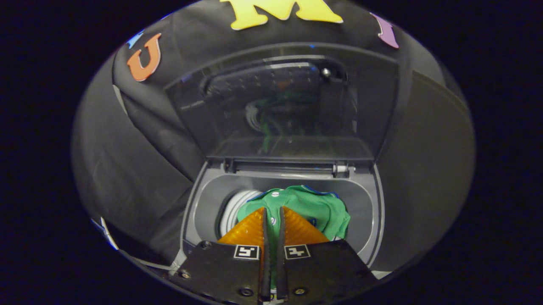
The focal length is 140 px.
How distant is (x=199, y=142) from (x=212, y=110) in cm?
9.5

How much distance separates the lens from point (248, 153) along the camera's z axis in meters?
0.249

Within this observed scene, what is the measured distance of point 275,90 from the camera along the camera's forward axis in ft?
0.527

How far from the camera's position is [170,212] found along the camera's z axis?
63.1 cm

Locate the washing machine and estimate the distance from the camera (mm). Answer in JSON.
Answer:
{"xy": [203, 203], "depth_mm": 210}

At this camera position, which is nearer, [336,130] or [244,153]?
[336,130]

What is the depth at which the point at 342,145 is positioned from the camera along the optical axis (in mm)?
204

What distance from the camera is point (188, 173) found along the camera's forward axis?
2.891 ft

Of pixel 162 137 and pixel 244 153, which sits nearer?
pixel 244 153

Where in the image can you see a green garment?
[315,207]

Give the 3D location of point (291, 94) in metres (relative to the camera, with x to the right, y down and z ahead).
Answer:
(0.021, -0.090, 0.162)

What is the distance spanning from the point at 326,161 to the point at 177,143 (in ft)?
2.760

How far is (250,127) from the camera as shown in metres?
0.212

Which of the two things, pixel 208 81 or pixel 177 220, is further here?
pixel 177 220

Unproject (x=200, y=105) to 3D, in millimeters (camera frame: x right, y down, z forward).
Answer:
(-121, -90, 183)

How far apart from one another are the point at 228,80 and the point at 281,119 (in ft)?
0.334

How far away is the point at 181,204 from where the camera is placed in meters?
0.760

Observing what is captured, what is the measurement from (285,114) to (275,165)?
0.355 feet

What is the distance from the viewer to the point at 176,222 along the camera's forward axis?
2.076 ft
